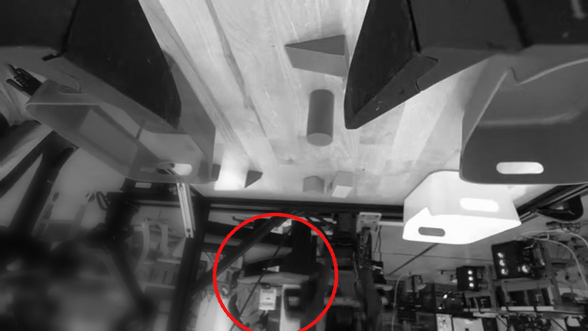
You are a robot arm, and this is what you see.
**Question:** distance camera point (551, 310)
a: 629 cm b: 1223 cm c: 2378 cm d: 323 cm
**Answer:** d

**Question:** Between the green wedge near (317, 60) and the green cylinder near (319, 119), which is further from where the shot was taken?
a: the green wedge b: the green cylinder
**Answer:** b

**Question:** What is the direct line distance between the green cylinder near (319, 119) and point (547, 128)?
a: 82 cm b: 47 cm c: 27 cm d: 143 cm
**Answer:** c

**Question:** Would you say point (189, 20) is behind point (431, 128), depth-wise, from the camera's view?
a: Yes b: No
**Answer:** b

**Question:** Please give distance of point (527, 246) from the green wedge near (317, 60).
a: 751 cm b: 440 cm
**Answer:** b

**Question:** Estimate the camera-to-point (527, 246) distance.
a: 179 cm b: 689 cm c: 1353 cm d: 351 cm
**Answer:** d

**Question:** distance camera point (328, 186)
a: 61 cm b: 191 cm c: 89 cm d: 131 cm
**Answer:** a

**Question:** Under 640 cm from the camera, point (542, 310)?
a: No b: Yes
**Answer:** b

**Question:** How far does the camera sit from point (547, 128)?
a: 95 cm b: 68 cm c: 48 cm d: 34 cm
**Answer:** d

